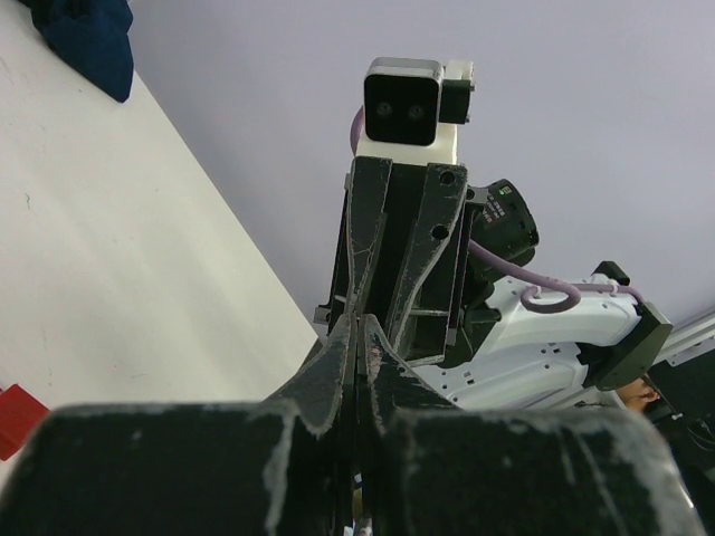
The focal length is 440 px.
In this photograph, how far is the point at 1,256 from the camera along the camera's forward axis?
1.056 ft

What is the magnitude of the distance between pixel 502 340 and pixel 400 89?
24.4 centimetres

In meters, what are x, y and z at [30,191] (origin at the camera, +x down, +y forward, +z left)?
(-0.067, 0.380, 0.294)

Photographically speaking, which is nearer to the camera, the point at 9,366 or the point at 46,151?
the point at 9,366

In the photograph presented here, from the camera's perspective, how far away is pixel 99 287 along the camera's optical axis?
15.35 inches

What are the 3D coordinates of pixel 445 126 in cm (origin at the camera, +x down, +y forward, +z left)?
(-8.1, 25.0, -4.6)

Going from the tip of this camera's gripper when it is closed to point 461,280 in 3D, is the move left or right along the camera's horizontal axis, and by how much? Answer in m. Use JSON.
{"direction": "right", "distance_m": 0.055}

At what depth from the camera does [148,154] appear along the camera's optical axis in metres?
0.593

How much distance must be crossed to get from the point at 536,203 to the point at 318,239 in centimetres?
37.7

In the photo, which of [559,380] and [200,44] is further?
[200,44]

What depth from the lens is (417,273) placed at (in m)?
0.188

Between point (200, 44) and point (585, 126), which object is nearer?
point (585, 126)

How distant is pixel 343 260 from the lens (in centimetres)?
23.7

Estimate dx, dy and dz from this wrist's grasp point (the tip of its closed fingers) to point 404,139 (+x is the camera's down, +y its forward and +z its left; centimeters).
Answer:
(-9.3, 10.2, -2.6)

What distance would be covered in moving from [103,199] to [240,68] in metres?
0.388

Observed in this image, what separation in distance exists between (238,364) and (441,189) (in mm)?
378

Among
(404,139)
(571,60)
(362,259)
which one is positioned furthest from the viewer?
(571,60)

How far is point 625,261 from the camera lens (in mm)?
723

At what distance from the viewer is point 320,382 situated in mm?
89

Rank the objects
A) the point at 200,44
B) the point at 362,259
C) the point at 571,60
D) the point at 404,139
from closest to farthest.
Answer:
the point at 362,259
the point at 404,139
the point at 571,60
the point at 200,44

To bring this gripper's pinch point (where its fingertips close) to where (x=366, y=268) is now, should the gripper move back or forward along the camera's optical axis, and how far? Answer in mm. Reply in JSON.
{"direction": "forward", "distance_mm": 41}

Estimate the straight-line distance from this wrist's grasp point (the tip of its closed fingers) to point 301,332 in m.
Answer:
0.577

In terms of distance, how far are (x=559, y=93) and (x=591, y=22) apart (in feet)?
0.347

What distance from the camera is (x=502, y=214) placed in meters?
0.301

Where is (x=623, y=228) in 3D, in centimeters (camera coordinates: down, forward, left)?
(-6.4, 71.3, -42.8)

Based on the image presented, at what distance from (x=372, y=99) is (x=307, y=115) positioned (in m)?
0.534

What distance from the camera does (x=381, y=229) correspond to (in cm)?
20.8
